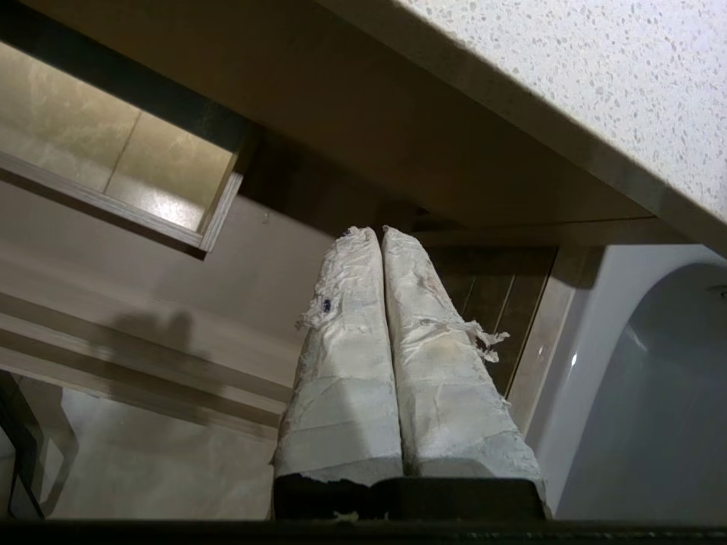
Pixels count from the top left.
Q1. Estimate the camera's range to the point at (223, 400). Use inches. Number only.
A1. 25.3

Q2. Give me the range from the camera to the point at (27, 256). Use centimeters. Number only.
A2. 64.9

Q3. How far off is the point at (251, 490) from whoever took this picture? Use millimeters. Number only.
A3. 1042

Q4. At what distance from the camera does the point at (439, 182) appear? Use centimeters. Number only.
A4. 53.0

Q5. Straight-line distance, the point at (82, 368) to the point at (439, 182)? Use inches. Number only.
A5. 18.0

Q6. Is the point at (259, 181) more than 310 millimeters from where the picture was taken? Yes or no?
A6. yes

